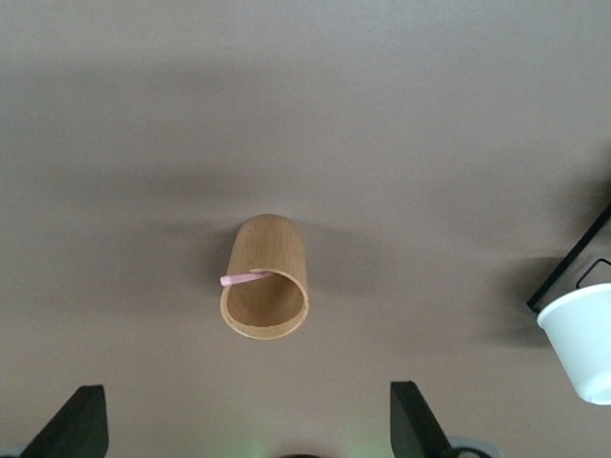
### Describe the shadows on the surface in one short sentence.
Soft, blurry shadows spread across the surface around the objects.

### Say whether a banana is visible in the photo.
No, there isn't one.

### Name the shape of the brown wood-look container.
Hollow cylinder

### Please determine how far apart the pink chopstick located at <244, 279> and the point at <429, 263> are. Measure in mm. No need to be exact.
244 millimetres

